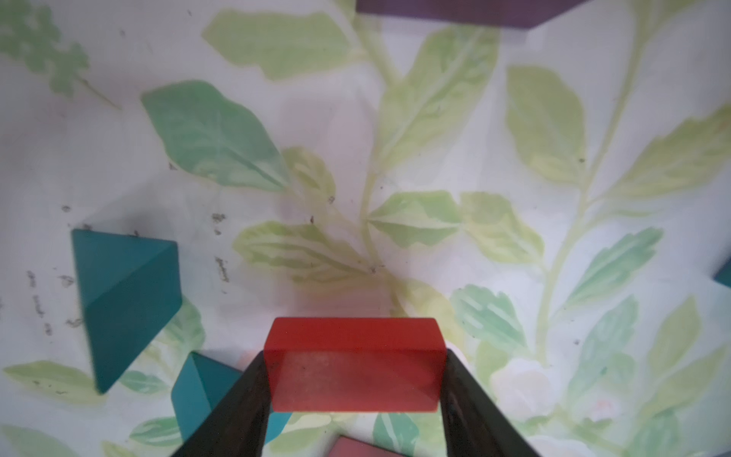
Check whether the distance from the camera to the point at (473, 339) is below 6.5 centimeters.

no

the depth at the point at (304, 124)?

9 centimeters

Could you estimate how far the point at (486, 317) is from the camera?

12 centimeters

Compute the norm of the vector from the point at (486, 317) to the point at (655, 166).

9 centimeters

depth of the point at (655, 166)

10 centimeters

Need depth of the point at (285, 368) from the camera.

9 centimeters

